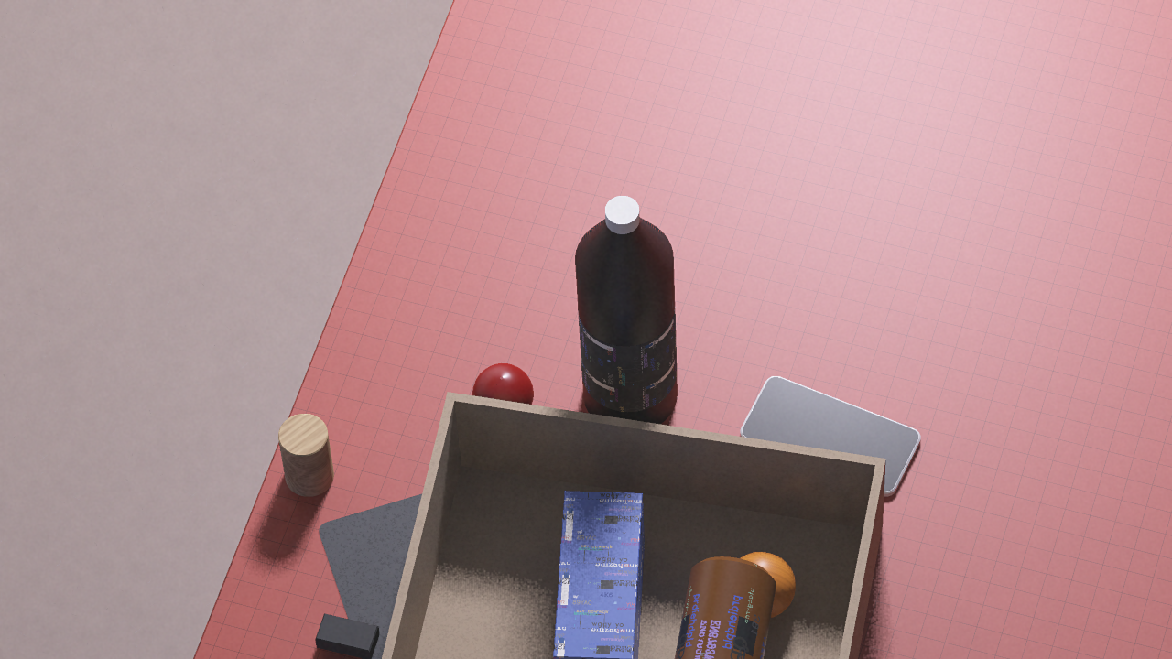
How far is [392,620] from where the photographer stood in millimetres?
4074

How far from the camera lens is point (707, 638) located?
159.71 inches

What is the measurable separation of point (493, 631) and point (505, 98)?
1.923ft

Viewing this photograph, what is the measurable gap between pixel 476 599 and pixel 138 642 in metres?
1.115

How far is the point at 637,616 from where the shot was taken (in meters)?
4.140

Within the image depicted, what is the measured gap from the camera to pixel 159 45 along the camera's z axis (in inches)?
223.82

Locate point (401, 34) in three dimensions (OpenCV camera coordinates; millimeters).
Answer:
(-225, -361, 5682)

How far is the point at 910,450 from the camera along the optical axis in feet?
14.034

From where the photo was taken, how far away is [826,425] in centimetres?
429.5

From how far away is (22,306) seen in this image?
18.017 feet

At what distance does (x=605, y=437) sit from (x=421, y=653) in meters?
0.255

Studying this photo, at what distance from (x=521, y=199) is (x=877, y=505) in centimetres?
53.3

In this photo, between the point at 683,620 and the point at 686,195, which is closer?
the point at 683,620

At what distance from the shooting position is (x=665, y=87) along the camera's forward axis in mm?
4511

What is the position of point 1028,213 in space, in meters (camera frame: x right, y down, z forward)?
(0.421, -0.110, 4.420)

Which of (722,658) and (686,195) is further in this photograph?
(686,195)
